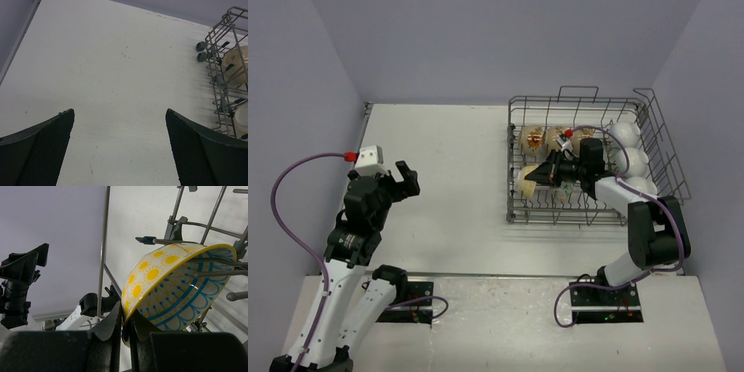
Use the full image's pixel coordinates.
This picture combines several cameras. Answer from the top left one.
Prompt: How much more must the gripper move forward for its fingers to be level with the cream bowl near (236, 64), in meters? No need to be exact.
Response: about 0.26m

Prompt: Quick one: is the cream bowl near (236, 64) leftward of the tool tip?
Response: nope

